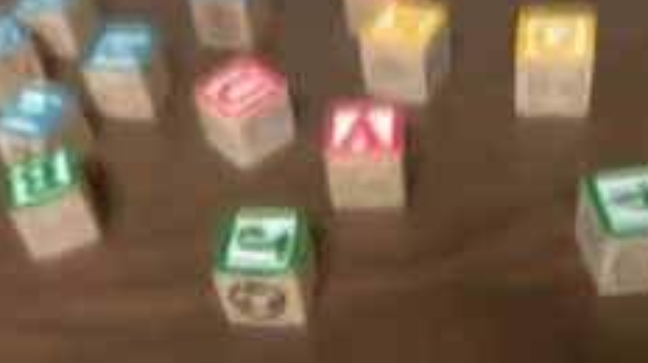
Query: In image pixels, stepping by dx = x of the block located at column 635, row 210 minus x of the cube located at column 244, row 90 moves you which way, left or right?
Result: right
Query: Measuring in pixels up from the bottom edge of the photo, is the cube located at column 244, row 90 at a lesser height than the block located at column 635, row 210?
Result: no
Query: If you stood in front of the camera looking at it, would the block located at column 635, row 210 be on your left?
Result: yes
